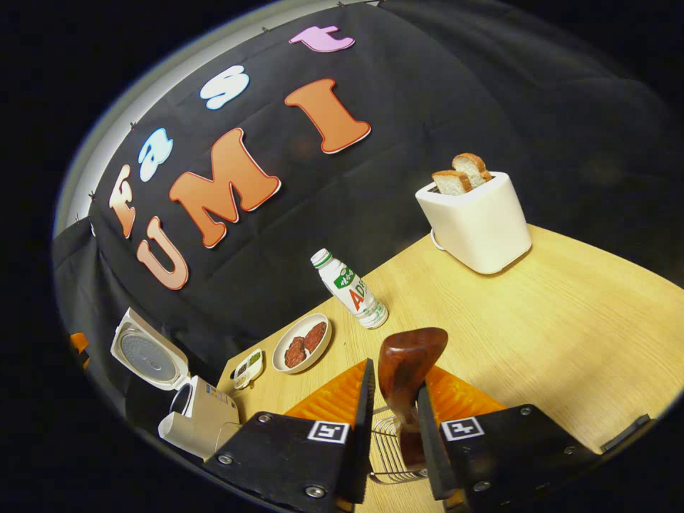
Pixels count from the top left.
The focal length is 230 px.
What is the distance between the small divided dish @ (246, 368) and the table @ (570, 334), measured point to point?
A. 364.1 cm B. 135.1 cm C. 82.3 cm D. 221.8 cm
C
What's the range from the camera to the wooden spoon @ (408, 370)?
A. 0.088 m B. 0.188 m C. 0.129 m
A
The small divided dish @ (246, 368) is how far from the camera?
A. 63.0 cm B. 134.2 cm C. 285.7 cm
A
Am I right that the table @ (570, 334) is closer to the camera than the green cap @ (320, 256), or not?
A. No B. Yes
B
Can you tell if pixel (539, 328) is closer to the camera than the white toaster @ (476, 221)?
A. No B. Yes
B
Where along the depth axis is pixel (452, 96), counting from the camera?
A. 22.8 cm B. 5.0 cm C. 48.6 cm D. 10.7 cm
C
